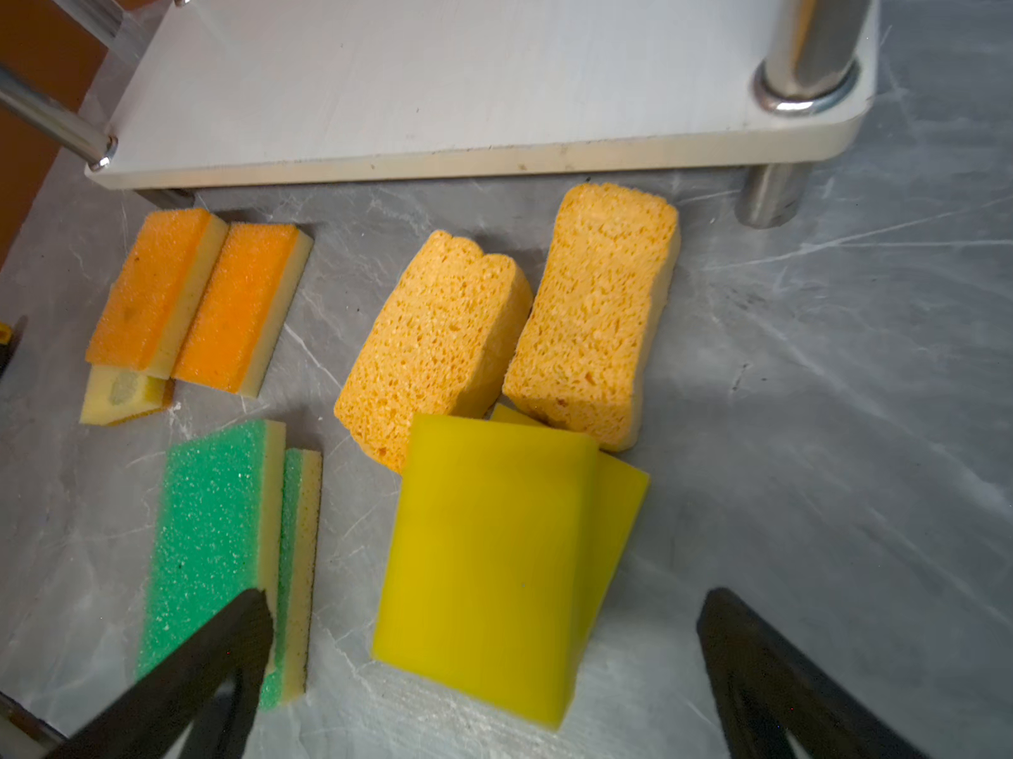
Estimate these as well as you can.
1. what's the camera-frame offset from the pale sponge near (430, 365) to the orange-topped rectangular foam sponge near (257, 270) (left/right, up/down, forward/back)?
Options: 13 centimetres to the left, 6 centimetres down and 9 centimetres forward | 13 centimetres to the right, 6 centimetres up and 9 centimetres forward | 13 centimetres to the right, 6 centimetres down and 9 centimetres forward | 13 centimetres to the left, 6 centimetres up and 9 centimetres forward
13 centimetres to the left, 6 centimetres up and 9 centimetres forward
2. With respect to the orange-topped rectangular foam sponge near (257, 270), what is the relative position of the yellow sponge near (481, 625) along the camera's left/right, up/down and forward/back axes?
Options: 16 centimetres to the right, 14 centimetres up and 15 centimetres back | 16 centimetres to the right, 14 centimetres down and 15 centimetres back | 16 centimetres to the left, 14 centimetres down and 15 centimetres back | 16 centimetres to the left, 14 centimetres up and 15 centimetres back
16 centimetres to the right, 14 centimetres down and 15 centimetres back
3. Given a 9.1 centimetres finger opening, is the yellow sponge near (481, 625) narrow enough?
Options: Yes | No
Yes
